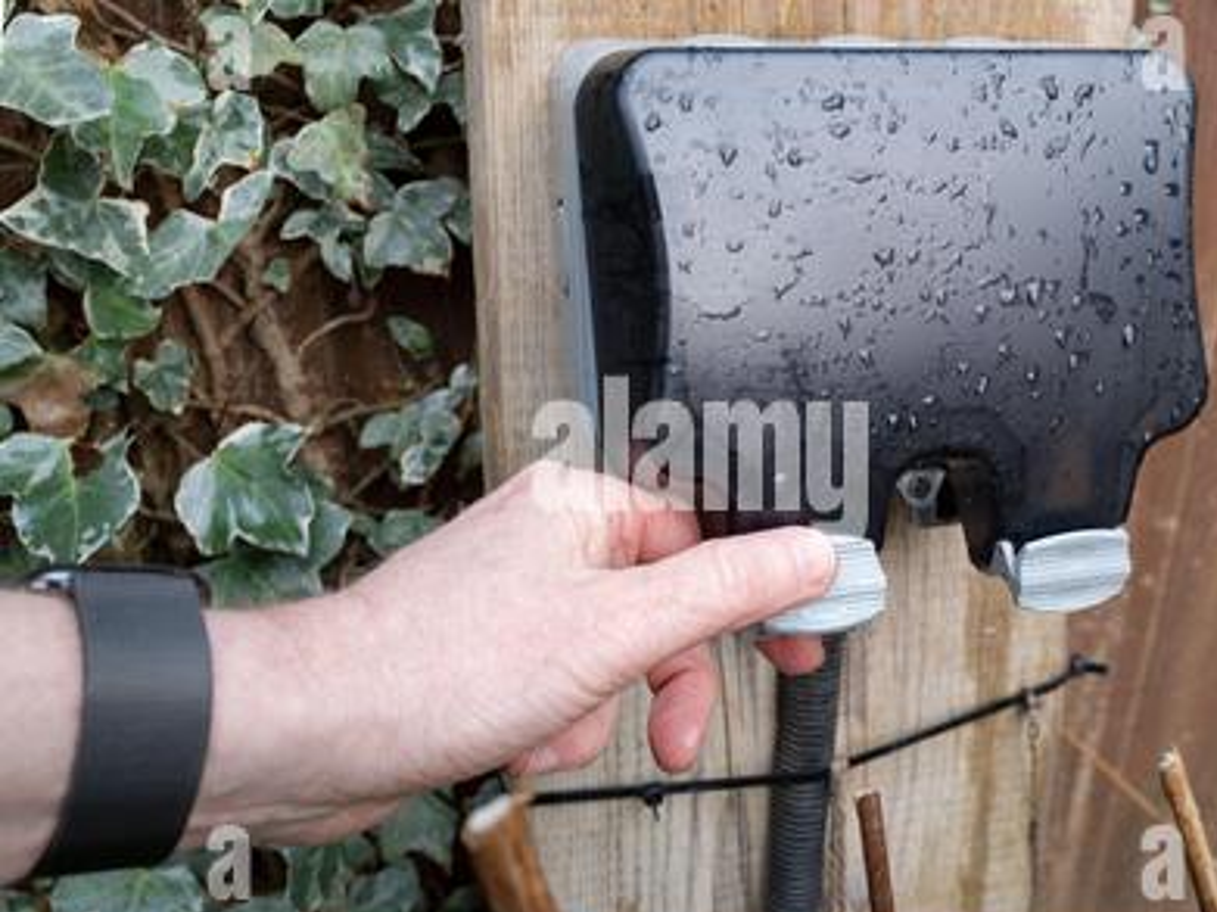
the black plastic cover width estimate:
171 mm
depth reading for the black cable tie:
734 mm
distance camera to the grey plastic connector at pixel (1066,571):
633 mm
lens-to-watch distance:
537 mm
